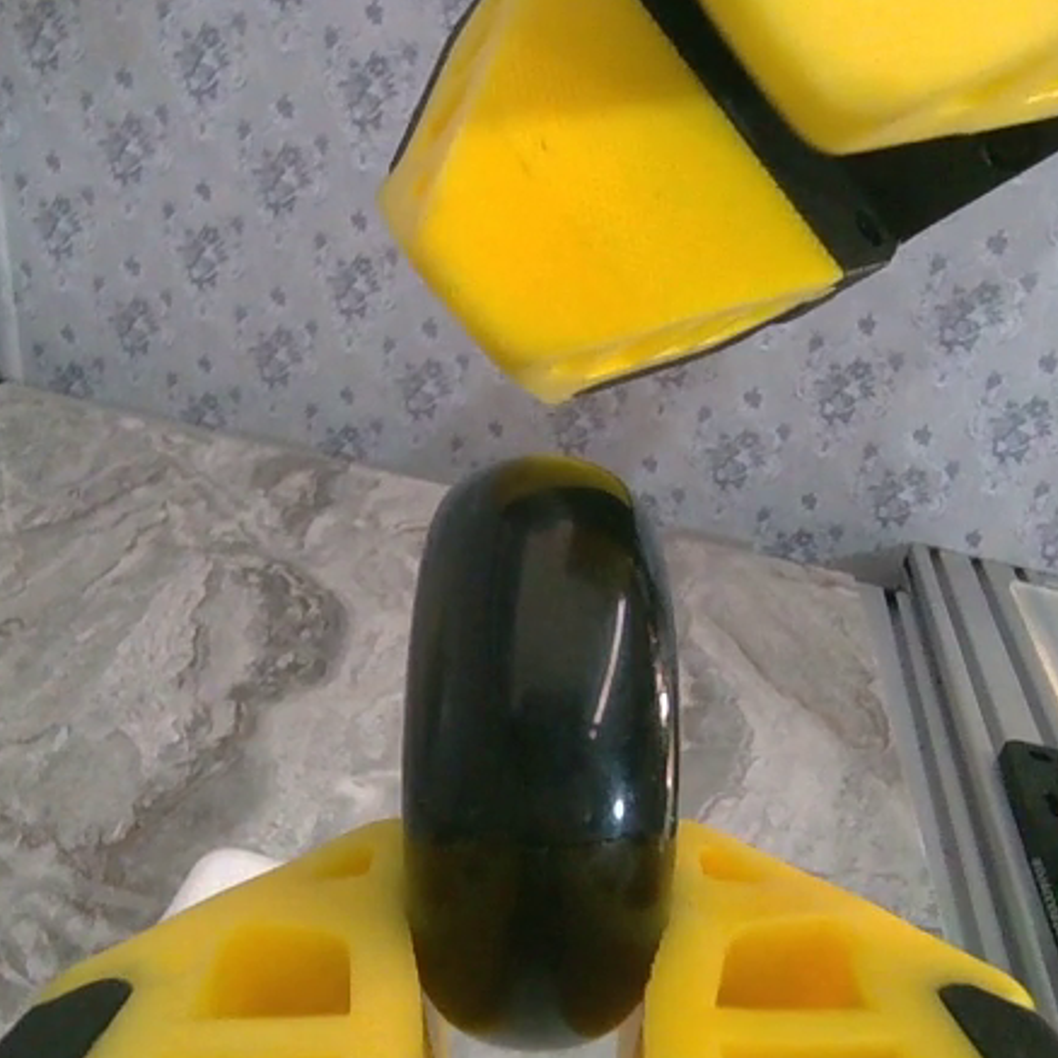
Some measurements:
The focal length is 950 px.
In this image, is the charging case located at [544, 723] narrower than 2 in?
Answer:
Yes.
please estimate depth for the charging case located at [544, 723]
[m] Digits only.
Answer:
0.064
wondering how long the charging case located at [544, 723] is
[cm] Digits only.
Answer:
4.5
